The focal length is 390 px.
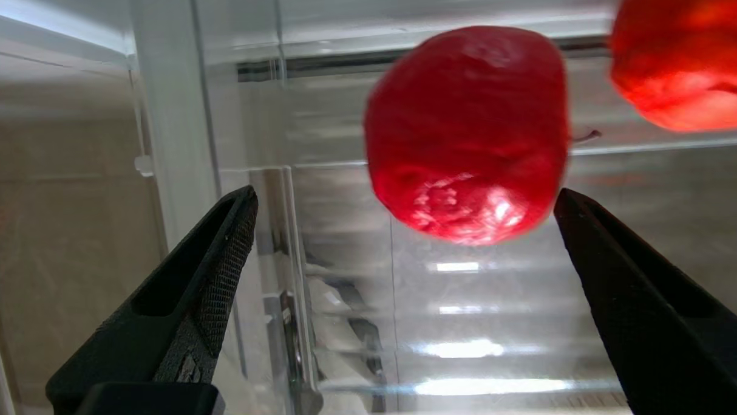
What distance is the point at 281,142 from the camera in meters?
0.275

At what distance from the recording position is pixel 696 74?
0.434ft

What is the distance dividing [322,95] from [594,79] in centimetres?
17.1

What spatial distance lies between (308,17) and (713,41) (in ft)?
0.572

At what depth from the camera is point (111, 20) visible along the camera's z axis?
0.612 ft

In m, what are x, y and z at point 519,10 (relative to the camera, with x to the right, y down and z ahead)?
(0.079, -0.103, 0.203)

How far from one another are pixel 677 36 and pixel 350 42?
0.151 metres

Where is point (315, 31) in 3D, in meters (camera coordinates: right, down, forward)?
(-0.029, -0.096, 0.214)

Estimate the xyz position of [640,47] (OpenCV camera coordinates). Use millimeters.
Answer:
(103, -61, 146)

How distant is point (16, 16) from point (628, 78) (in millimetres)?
248

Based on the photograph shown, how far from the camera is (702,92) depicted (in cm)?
13.5

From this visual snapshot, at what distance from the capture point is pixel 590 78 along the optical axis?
236 mm

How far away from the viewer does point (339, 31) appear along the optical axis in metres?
0.214

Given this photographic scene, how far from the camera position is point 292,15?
210mm

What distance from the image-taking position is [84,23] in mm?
180

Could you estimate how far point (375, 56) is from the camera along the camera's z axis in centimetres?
24.5
